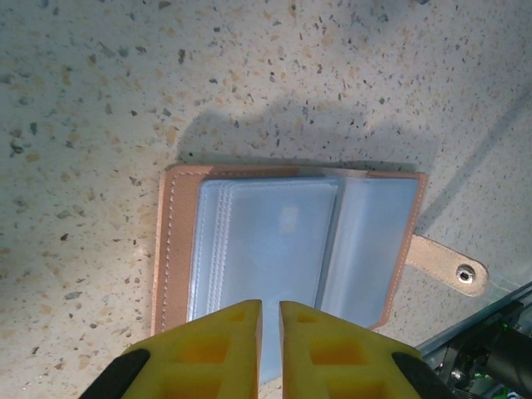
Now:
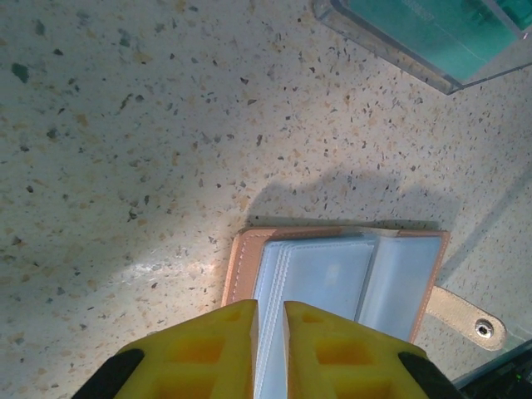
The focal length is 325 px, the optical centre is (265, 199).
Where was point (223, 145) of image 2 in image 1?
[132, 61]
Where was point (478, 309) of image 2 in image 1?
[459, 254]
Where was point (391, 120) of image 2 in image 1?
[350, 41]
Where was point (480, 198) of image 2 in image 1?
[461, 138]
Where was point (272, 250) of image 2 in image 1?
[209, 190]
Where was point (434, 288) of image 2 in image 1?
[413, 237]
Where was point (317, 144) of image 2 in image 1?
[259, 65]
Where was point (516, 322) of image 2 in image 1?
[502, 274]
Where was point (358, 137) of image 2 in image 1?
[311, 59]
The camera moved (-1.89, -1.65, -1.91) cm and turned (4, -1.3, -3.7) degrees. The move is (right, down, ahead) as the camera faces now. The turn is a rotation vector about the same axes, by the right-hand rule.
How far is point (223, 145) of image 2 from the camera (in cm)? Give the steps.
Match in image 1: (132, 61)
Lens distortion: small
Without the rotation = (132, 61) rotated by (-4, 1.3, 3.7) degrees = (152, 80)
Shift in x = 152 - 223 = -71 px
Pixels from centre = 152 - 265 = -113 px
Depth = (focal length * move right - pixels from centre * move ahead) / shift = (325 * (-1.89) - (-113) * (-1.91)) / (-71) = (-614.25 - 215.83) / (-71) = -830.08 / (-71) = 11.7 cm
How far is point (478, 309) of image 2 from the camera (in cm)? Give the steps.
Match in image 1: (459, 254)
Lens distortion: small
Without the rotation = (459, 254) rotated by (-4, 1.3, 3.7) degrees = (468, 292)
Shift in y = 292 - 309 = -17 px
Pixels from centre = 292 - 199 = 93 px
Depth = (focal length * move down - pixels from centre * move ahead) / shift = (325 * (-1.65) - 93 * (-1.91)) / (-17) = (-536.25 - (-177.63)) / (-17) = -358.62 / (-17) = 21.1 cm
